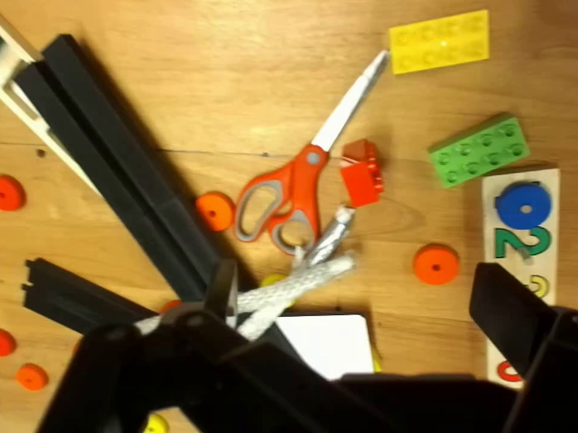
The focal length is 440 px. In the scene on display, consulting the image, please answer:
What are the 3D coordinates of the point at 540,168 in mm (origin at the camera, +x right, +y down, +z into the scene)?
(195, -38, 351)

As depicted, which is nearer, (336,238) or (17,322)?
(336,238)

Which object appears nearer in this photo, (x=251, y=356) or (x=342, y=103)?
(x=251, y=356)

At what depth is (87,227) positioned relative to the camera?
45.2cm

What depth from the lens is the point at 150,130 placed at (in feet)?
1.298

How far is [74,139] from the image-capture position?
37.8 cm

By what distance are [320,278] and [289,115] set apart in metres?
0.141

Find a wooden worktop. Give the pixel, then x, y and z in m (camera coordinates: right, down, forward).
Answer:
[247,90], at (-0.035, -0.105, 0.366)

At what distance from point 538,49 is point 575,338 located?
0.924 feet

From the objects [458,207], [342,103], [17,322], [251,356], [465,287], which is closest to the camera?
[251,356]

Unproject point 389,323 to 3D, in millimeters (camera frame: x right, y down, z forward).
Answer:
(99, 106, 440)

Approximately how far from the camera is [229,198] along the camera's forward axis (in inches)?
16.11

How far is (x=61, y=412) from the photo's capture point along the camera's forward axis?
0.267 feet

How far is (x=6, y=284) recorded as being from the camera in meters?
0.504

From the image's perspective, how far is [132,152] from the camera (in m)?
0.373

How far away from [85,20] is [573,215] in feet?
1.421

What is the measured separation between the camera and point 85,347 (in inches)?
3.96

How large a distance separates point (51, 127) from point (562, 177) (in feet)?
1.394
